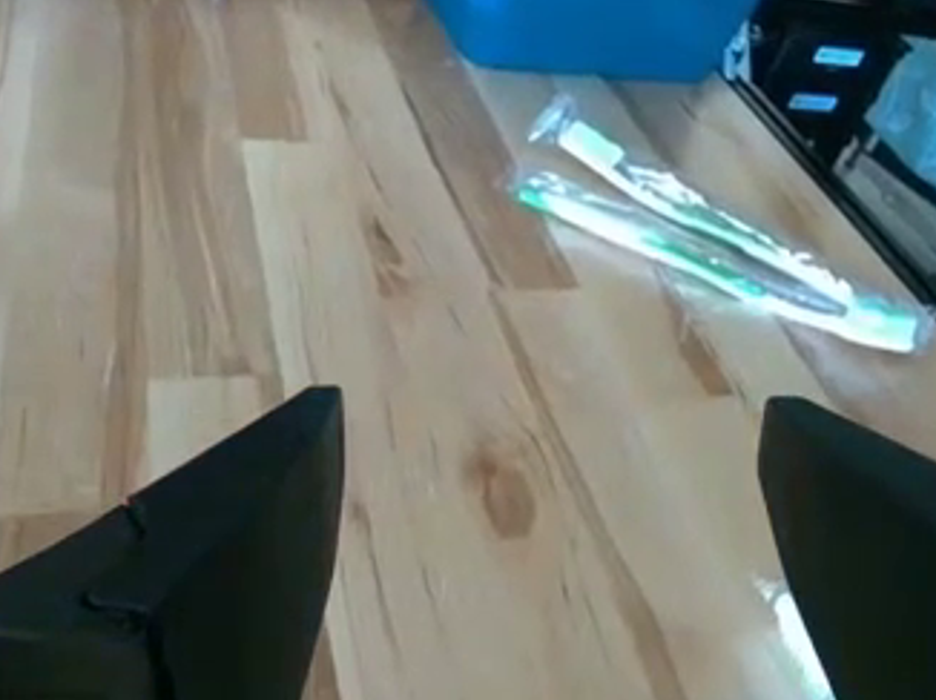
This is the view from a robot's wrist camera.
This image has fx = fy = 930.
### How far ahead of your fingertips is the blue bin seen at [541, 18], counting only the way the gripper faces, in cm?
44.0 cm

